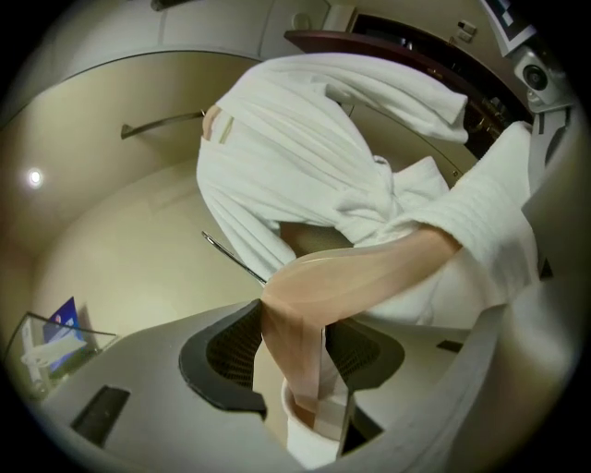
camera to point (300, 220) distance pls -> Roughly 28.7 centimetres from the viewpoint.
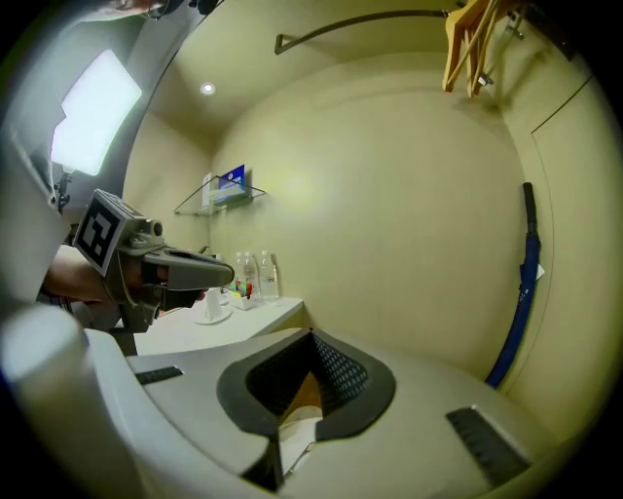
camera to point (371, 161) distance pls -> Roughly 44.1 centimetres from the viewpoint.
